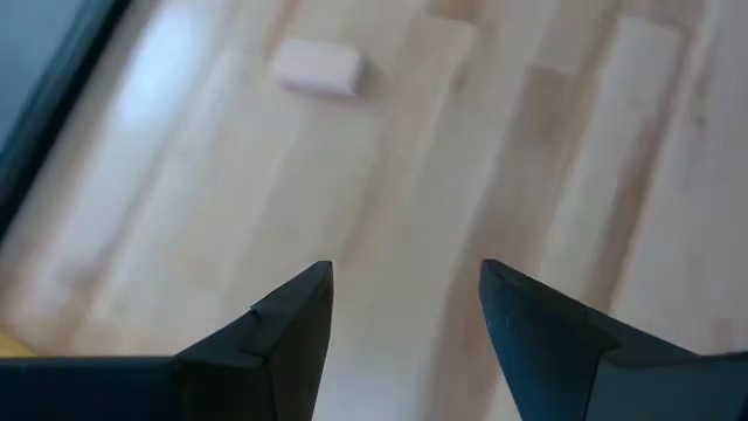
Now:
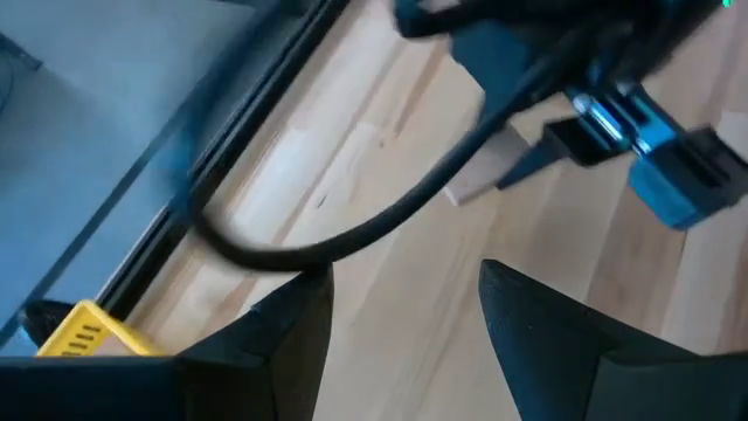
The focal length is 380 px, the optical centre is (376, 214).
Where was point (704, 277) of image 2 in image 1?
[584, 210]
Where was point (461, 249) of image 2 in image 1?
[339, 197]
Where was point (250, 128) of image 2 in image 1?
[88, 61]
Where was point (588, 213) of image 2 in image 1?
[475, 146]
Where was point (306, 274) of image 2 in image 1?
on the gripper
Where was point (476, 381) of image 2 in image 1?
[356, 339]
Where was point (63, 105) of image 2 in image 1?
out of view
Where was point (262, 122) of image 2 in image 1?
[104, 52]
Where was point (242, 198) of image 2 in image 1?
[90, 153]
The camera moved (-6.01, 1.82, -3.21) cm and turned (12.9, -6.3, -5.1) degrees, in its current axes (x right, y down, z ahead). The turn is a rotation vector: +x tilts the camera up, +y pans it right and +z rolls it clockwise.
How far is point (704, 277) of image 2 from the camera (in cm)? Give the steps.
Same point in image 1: (584, 210)
Lens distortion: small
Corrected for the turn = (584, 210) rotated by (-12.9, 6.3, 5.1) degrees = (645, 322)
Parallax in x = 645 - 704 = -59 px
Pixels from centre = 645 - 376 = 269 px
Depth = (focal length × move right - pixels from centre × move ahead) / parallax = (380 × (-6.01) - 269 × (-3.21)) / (-59) = (-2283.8 - (-863.49)) / (-59) = -1420.31 / (-59) = 24.1 cm
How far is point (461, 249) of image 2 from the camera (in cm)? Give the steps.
Same point in image 1: (339, 197)
Lens distortion: small
Corrected for the turn = (339, 197) rotated by (-12.9, 6.3, 5.1) degrees = (379, 282)
Parallax in x = 379 - 461 = -82 px
Pixels from centre = 379 - 376 = 3 px
Depth = (focal length × move right - pixels from centre × move ahead) / parallax = (380 × (-6.01) - 3 × (-3.21)) / (-82) = (-2283.8 - (-9.63)) / (-82) = -2274.17 / (-82) = 27.7 cm
